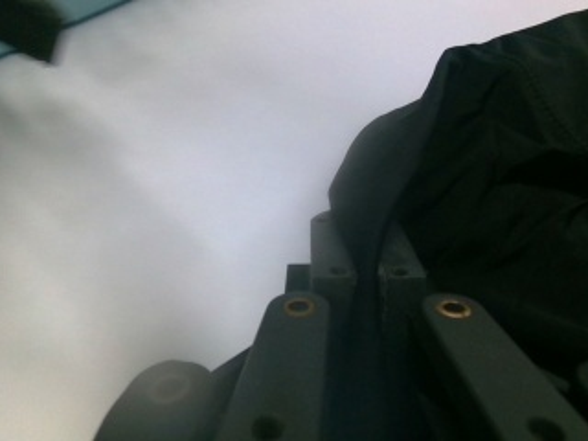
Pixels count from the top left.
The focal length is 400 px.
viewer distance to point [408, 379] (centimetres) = 7.4
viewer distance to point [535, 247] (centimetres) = 11.7
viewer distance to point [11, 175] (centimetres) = 16.5
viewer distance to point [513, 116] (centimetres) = 15.7
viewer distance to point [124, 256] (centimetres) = 13.8
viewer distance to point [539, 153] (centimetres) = 13.8
